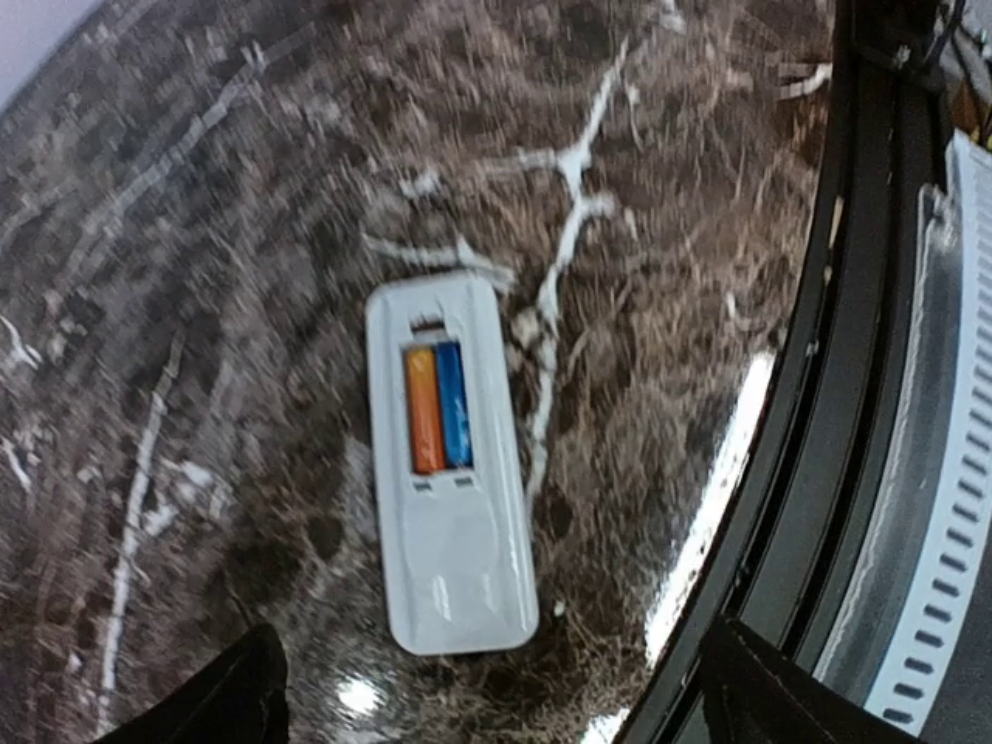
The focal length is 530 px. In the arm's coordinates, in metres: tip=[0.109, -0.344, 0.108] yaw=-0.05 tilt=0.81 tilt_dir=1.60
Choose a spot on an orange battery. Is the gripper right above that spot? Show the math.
Orange battery: at (422, 371)
Going straight down, the gripper lands at: (512, 627)
Offset right in the picture ≈ -0.028 m
Offset up in the picture ≈ 0.085 m
Picture right, in the arm's axes = (cos(yaw), sin(yaw)) = (cos(-0.05), sin(-0.05)) = (0.999, -0.050)
Picture up, in the arm's axes = (-sin(yaw), cos(yaw)) = (0.050, 0.999)
Move = offset right × picture right + offset up × picture up = -0.028 × (0.999, -0.050) + 0.085 × (0.050, 0.999) = (-0.024, 0.086) m
New position = tip + move = (0.109, -0.344) + (-0.024, 0.086) = (0.085, -0.258) m
Length of the move = √((-0.024)² + 0.086²) = 0.089 m
Lined up (within 0.02 m)? 0.089 ≥ 0.02, so no
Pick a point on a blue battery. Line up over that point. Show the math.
Blue battery: at (450, 349)
Going straight down, the gripper lands at: (512, 627)
Offset right in the picture ≈ -0.019 m
Offset up in the picture ≈ 0.091 m
Picture right, in the arm's axes = (cos(yaw), sin(yaw)) = (cos(-0.05), sin(-0.05)) = (0.999, -0.050)
Picture up, in the arm's axes = (-sin(yaw), cos(yaw)) = (0.050, 0.999)
Move = offset right × picture right + offset up × picture up = -0.019 × (0.999, -0.050) + 0.091 × (0.050, 0.999) = (-0.014, 0.092) m
New position = tip + move = (0.109, -0.344) + (-0.014, 0.092) = (0.095, -0.252) m
Length of the move = √((-0.014)² + 0.092²) = 0.093 m
Lined up already (within 0.02 m)? 0.093 ≥ 0.02, so no
